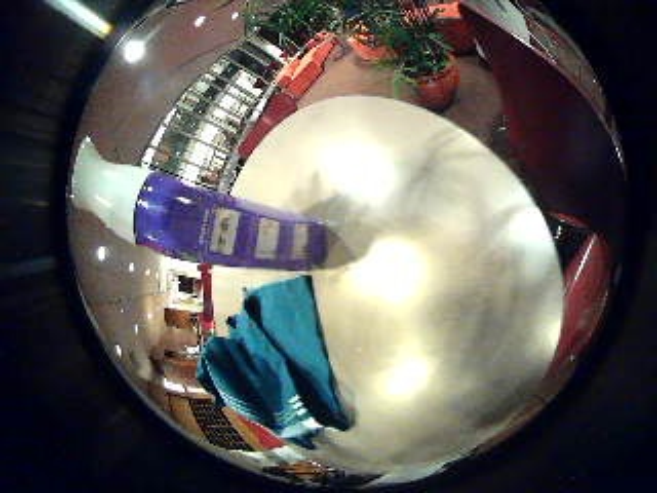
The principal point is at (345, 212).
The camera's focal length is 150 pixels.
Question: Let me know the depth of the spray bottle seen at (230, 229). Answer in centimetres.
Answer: I'd say 6.6 centimetres.

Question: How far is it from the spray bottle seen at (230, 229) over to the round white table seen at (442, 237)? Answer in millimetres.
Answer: Straight line: 118 millimetres.

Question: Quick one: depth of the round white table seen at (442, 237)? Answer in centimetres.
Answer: 8.3 centimetres.

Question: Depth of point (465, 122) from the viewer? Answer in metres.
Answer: 0.789 metres, roughly.

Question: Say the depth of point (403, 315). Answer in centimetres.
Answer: Somewhere near 8.2 centimetres.

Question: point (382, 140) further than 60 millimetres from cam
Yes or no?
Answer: yes

